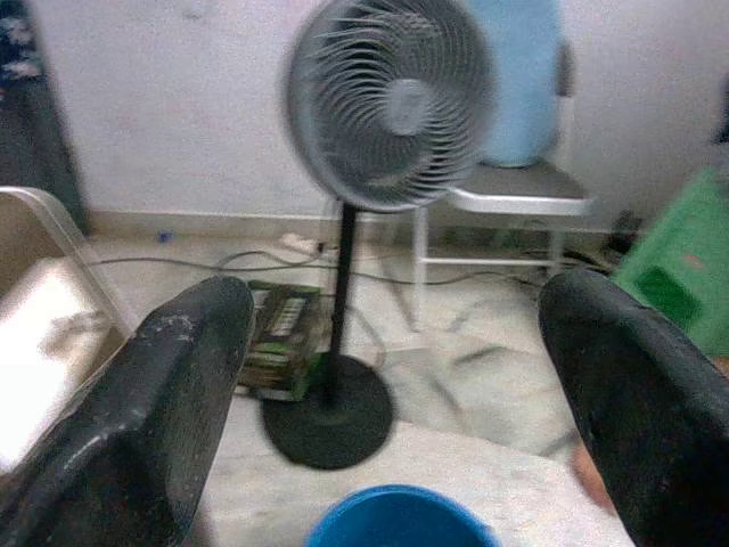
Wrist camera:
Where along the depth axis is the surface at (553, 345), counting from the camera?
around 9.6 cm
How far into the scene is the surface at (284, 368), counting from the camera?
around 89.3 cm
Estimate the distance between the camera and the surface at (400, 324).
around 119.9 cm
Tell me which of the surface at (318, 369) and the surface at (91, 334) is more distant from the lens.
the surface at (318, 369)
Pick the farther one: the surface at (649, 241) or the surface at (401, 62).
the surface at (649, 241)
distance from the surface at (553, 345) to the surface at (649, 241)?
around 106.1 cm
how far the surface at (318, 369) from the surface at (401, 62)
around 68.2 cm
